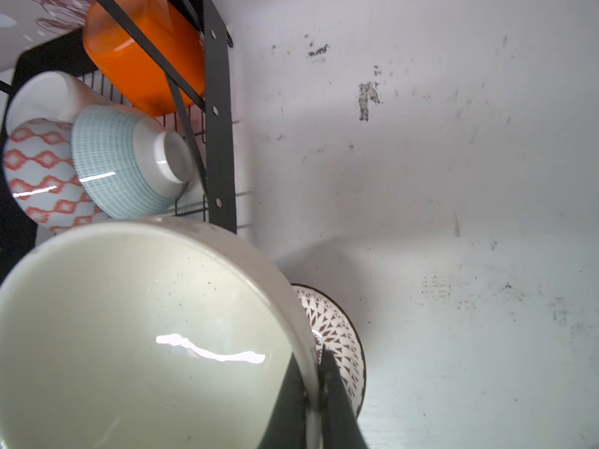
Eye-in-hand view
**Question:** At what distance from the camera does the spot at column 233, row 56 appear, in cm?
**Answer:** Maybe 34.6 cm.

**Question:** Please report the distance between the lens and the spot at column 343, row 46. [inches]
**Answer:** Maybe 11.9 in.

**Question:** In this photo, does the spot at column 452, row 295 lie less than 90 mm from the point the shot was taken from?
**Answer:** nope

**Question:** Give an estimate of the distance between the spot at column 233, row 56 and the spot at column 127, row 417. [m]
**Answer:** Close to 0.373 m.

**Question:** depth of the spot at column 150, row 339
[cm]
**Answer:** Around 12.2 cm.

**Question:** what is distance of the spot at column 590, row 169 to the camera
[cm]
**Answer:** Close to 20.7 cm.

